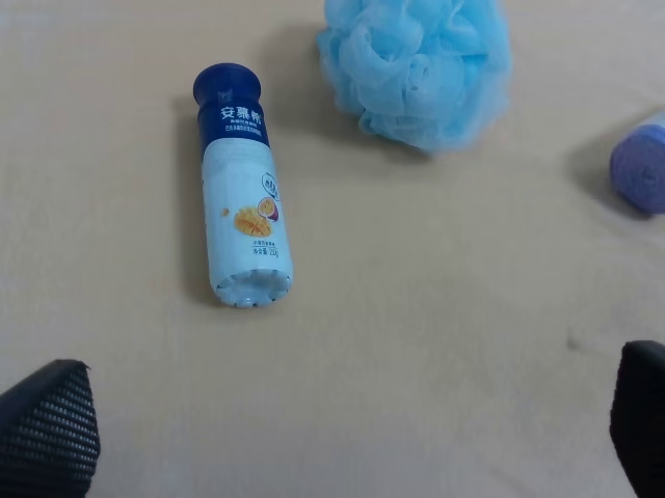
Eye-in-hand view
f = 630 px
Q: how far till the fingertips are even with the purple-ended cream roll
No need to be exact. Spell it out.
A: thirty-one centimetres
Q: Is the slim navy-capped bottle located at the right of the gripper, in this picture? True or false?
A: false
Q: Which way is the purple-ended cream roll from the gripper, left or right?
A: right
